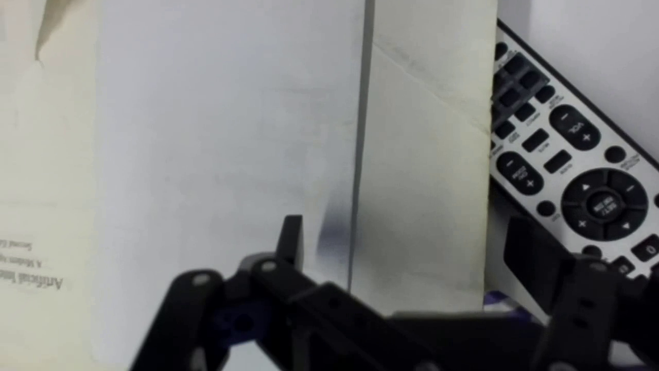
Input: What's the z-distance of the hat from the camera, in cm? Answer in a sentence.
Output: I can't spot any hat.
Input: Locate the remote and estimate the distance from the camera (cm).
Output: (577, 155), 15.8 cm
